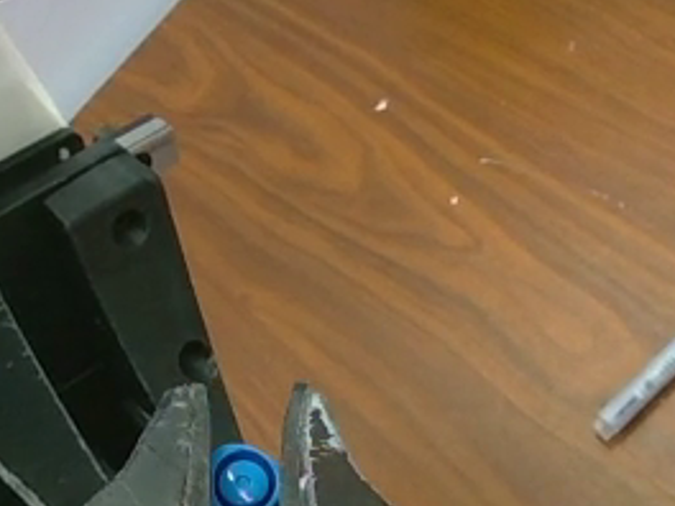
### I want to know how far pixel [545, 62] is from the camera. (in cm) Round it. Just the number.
55

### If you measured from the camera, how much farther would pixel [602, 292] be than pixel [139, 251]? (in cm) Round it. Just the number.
27

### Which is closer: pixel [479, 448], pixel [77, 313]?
pixel [77, 313]

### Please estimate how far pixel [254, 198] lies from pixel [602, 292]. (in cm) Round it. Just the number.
22

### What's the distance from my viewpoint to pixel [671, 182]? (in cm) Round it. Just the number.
48

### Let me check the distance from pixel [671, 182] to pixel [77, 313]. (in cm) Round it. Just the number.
34

